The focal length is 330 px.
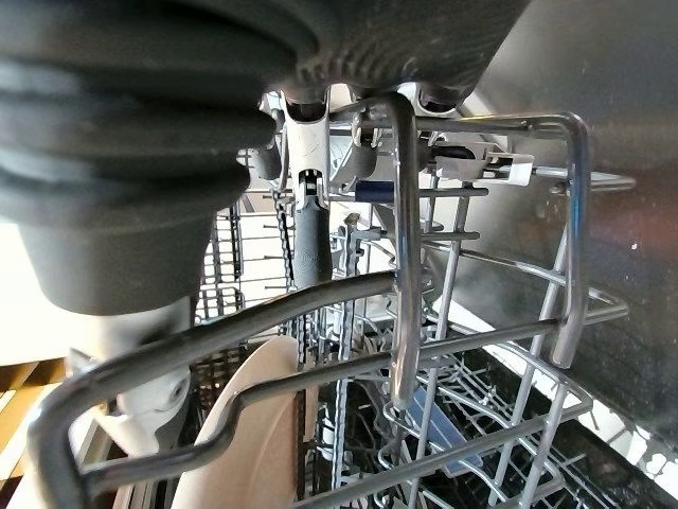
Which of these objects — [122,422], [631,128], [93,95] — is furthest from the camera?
[631,128]

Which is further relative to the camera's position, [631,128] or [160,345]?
[631,128]

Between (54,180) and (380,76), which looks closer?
(54,180)

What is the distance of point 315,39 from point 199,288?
0.208 ft

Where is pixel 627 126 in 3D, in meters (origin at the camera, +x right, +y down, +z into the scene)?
(0.191, -0.090, 0.208)

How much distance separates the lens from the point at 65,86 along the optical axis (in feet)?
0.15

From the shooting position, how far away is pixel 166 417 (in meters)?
0.10

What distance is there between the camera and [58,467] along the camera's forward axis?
0.07 meters

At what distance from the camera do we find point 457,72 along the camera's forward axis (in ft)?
0.27

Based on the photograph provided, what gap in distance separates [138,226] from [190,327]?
4.1cm

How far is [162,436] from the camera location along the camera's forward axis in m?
0.10

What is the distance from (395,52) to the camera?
2.78 inches

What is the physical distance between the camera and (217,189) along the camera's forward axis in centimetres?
6.1

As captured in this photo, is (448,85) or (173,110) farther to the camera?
(448,85)

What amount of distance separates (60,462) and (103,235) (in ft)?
0.17

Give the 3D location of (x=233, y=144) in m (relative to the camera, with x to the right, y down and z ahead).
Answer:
(-0.016, -0.023, 0.060)

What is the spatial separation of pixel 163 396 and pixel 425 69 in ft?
0.36

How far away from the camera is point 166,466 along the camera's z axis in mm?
91

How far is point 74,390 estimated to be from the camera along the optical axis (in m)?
0.07

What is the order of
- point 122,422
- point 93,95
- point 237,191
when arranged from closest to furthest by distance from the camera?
point 93,95 → point 237,191 → point 122,422

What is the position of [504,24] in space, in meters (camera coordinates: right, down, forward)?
(0.039, -0.052, 0.071)

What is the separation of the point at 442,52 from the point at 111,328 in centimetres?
8.9

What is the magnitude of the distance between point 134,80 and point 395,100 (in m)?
0.07
